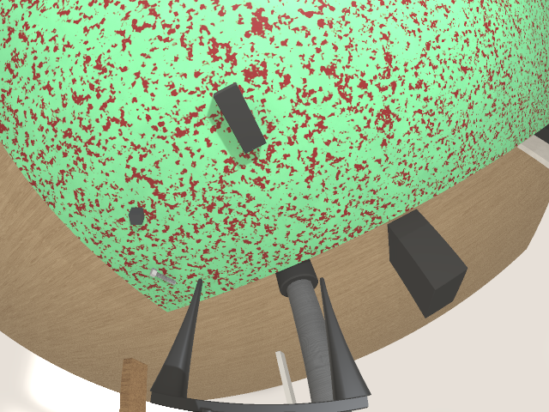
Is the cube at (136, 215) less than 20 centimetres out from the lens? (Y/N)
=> N
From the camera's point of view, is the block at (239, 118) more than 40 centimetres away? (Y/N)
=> N
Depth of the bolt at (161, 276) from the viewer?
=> around 44.9 centimetres
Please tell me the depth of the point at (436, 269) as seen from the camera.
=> around 121.1 centimetres
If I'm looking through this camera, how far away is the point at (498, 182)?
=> around 167.3 centimetres
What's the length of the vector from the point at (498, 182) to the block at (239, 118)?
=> around 258.6 centimetres
